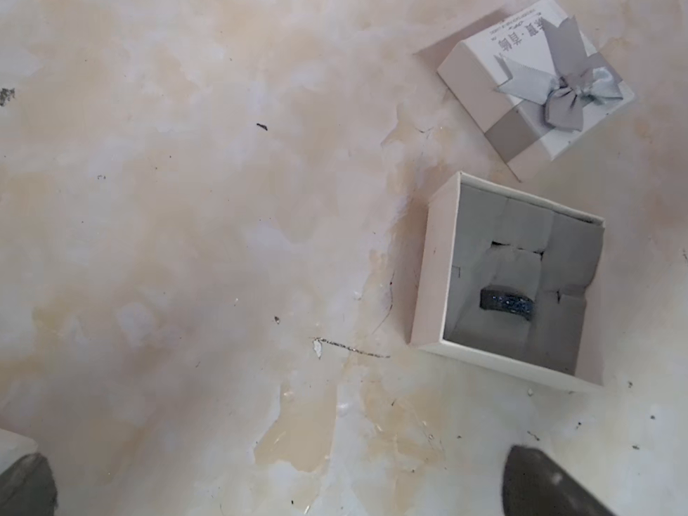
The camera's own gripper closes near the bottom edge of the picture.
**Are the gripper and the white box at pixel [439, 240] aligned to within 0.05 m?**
Nope

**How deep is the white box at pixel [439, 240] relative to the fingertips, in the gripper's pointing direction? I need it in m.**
0.127

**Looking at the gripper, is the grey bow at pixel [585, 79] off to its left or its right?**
right

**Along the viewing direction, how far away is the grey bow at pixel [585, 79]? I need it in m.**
0.249

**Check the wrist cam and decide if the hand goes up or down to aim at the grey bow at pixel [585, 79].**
up

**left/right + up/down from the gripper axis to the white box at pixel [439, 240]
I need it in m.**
right: 0.076, down: 0.021

